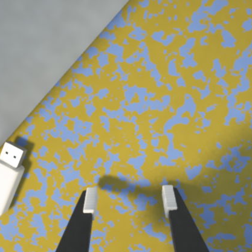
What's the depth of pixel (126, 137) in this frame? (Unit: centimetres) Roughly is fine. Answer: 14 centimetres
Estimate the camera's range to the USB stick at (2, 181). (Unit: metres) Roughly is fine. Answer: 0.14 metres
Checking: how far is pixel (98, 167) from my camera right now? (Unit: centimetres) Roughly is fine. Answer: 14 centimetres
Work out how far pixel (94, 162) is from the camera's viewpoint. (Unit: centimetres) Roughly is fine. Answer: 14 centimetres
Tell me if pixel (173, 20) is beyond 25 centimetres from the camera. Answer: Nope
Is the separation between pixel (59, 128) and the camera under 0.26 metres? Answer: Yep
